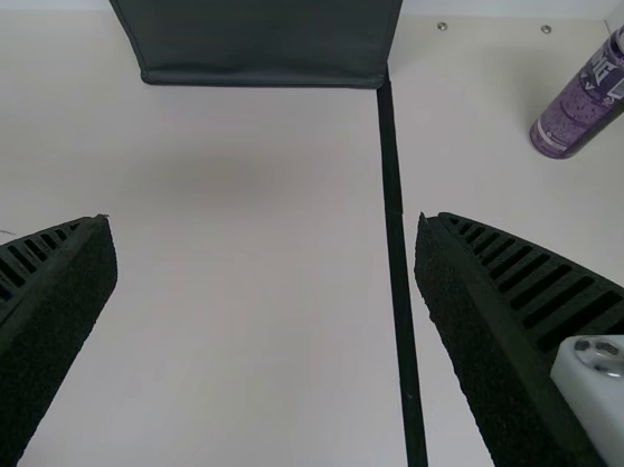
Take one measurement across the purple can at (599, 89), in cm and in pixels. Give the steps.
True size: about 5.5 cm
Endpoints: (580, 70), (622, 112)
Size in pixels = sqrt((622 - 580)^2 + (112 - 70)^2) = 59 px
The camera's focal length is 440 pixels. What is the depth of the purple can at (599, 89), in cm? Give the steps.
Depth = focal length * true size / size in pixels = 440 * 5.5 / 59 = 41.0 cm
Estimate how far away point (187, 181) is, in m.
0.478
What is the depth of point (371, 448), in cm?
37.3
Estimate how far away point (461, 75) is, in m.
0.549
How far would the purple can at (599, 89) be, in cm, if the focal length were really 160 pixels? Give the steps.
Depth = focal length * true size / size in pixels = 160 * 5.5 / 59 = 14.9 cm
